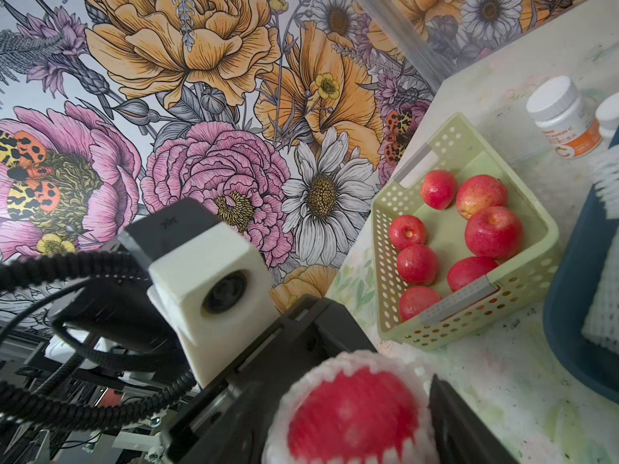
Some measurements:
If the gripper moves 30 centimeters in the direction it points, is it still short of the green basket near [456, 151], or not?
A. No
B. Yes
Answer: B.
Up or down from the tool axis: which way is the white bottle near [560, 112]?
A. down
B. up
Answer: B.
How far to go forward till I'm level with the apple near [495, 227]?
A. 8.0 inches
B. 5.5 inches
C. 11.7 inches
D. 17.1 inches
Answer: A.
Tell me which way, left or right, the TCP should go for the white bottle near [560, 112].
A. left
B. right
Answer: B.
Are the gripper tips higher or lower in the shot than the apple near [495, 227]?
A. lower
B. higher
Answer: A.
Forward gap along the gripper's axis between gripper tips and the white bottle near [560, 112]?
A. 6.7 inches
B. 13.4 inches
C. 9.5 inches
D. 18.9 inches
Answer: C.
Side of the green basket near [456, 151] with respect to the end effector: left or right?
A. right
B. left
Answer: A.
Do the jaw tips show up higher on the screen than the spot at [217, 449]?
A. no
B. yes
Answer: B.
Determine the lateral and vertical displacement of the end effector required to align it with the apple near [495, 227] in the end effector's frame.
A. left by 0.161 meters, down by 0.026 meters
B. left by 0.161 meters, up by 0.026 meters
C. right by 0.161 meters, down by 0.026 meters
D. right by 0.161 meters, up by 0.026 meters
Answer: C.
